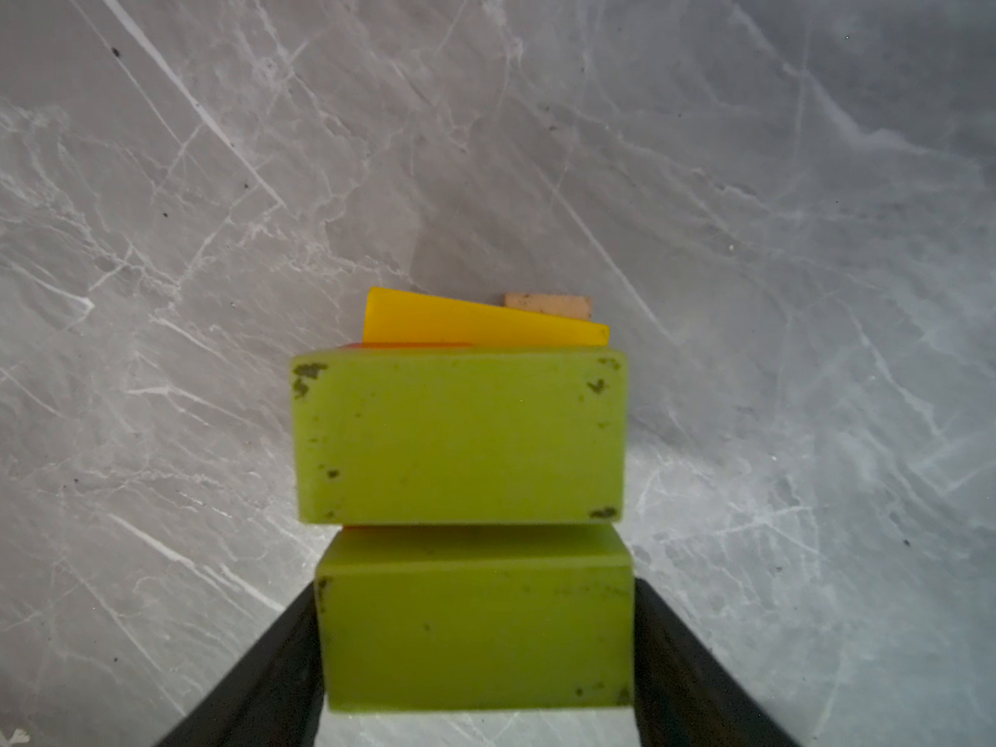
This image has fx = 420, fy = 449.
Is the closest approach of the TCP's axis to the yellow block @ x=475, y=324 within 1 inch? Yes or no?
no
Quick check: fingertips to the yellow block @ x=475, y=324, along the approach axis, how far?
3.4 centimetres
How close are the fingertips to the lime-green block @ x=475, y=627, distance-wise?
1.6 centimetres
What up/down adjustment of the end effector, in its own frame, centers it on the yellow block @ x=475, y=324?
up 4.9 centimetres
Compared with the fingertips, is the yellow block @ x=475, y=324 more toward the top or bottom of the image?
top
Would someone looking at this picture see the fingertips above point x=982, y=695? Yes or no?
yes
